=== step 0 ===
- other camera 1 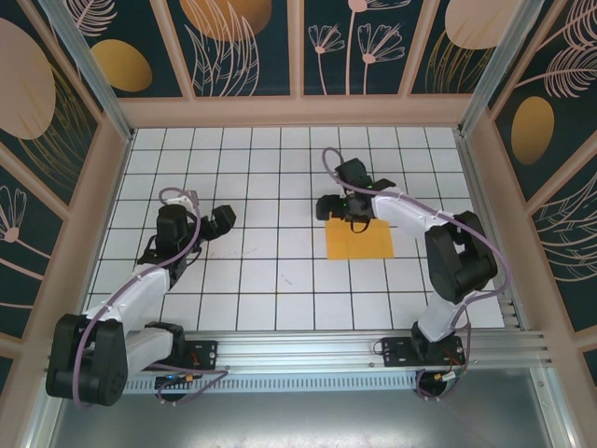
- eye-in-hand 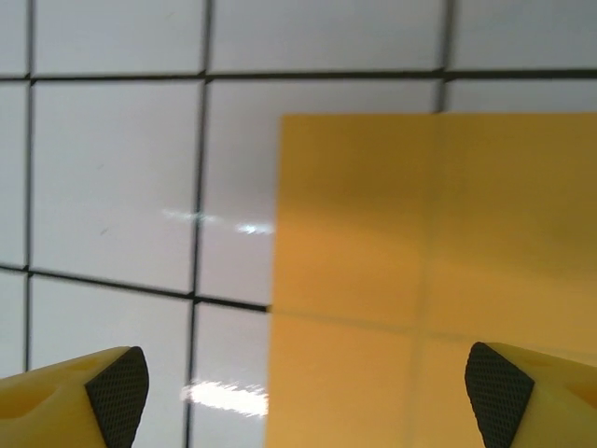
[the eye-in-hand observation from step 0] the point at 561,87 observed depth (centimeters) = 12.9
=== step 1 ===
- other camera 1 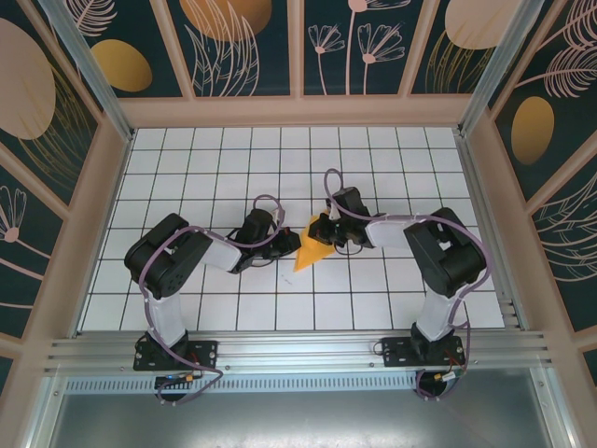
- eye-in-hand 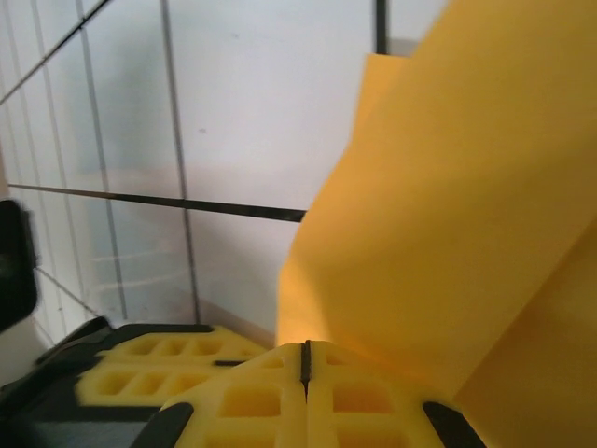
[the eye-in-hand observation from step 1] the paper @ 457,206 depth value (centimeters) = 7.2
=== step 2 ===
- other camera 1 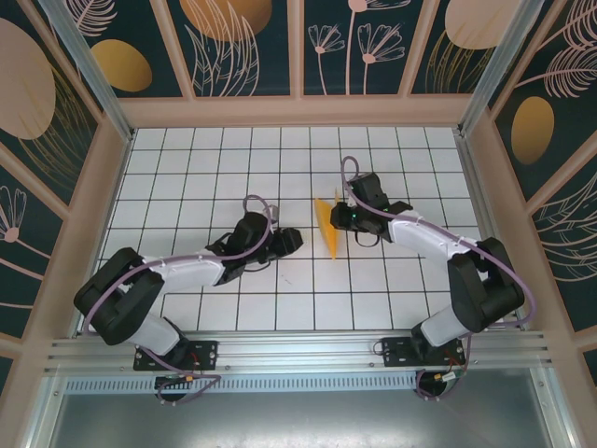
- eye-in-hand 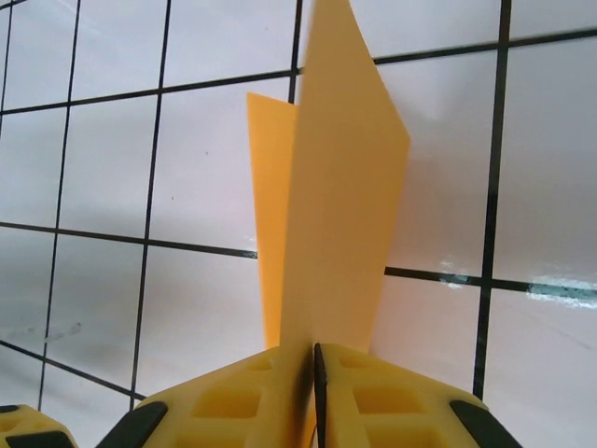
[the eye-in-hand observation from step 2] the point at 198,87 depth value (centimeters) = 22.8
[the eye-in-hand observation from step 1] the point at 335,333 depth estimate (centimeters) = 9.6
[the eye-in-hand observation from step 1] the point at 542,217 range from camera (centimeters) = 6.3
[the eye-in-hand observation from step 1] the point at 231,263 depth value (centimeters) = 14.3
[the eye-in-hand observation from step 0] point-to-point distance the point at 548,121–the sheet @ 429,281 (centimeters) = 7.2
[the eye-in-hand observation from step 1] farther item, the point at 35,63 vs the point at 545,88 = point at 35,63
